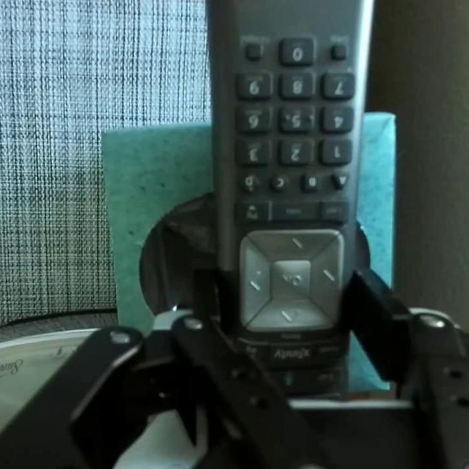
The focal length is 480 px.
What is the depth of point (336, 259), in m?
0.15
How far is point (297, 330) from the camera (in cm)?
15.4
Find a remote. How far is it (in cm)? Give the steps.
Pixel: (287, 46)
Endpoints: (216, 197), (357, 197)
Span in pixels = 357 − 216 = 141 px
Physical span ≈ 4.3 cm
Depth = focal length × physical span ÷ span in pixels = 480 × 4.3 ÷ 141 = 14.6 cm
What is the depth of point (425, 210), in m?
0.33
